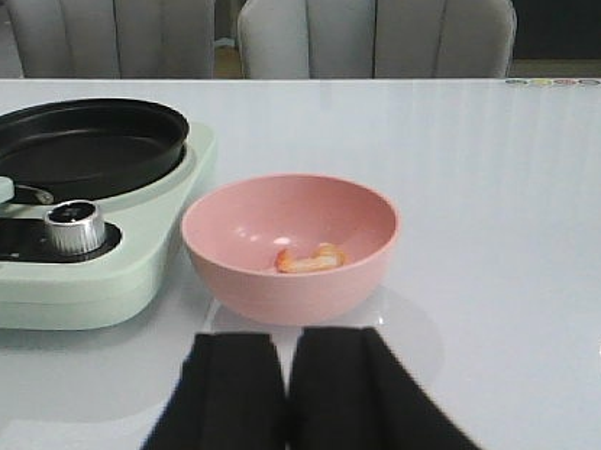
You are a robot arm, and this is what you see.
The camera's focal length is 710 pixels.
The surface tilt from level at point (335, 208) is 60°.
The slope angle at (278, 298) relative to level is 71°.
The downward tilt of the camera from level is 28°.
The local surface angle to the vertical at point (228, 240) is 30°.
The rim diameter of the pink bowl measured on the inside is 13 cm.
